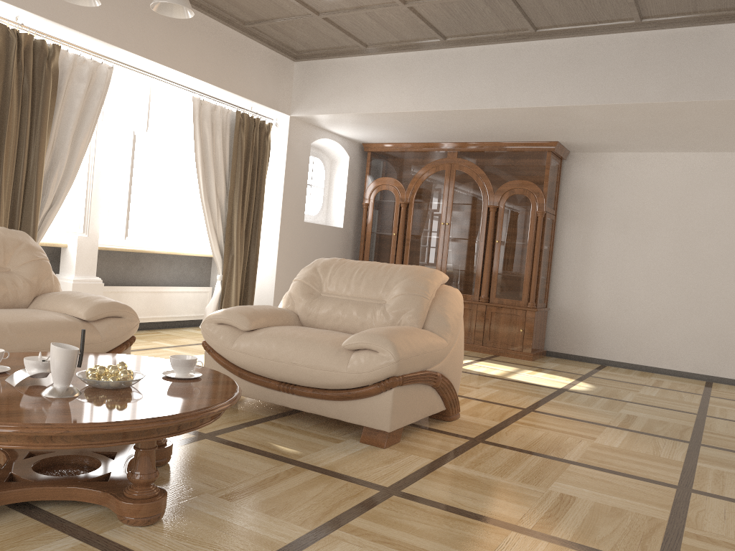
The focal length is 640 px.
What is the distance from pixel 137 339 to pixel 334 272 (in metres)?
2.54

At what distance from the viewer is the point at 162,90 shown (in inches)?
234

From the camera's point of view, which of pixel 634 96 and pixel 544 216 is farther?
pixel 544 216

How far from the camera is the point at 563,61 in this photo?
520 centimetres

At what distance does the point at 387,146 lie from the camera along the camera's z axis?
24.9 ft

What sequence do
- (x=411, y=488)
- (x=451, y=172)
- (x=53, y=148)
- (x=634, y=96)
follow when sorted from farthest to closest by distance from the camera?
1. (x=451, y=172)
2. (x=634, y=96)
3. (x=53, y=148)
4. (x=411, y=488)

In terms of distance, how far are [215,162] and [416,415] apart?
361 cm

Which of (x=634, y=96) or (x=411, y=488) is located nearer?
(x=411, y=488)

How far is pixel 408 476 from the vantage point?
107 inches

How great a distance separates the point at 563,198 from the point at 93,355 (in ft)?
18.6

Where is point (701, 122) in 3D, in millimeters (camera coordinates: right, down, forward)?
(2782, -1276, 5301)

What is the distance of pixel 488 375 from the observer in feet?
18.1

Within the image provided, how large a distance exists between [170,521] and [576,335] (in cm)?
577

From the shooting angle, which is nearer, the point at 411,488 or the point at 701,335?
the point at 411,488

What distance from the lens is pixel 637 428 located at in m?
4.03

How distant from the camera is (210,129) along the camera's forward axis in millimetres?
5824

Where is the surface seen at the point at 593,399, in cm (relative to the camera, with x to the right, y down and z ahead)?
(172, 95, 484)

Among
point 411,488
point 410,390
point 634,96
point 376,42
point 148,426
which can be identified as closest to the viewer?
point 148,426

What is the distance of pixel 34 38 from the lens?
4346 mm

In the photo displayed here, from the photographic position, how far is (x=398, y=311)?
366 centimetres

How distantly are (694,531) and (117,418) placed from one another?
212 centimetres

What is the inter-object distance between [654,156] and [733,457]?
3986 millimetres

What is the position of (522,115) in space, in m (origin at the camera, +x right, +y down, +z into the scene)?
(1.38, -1.42, 5.65)
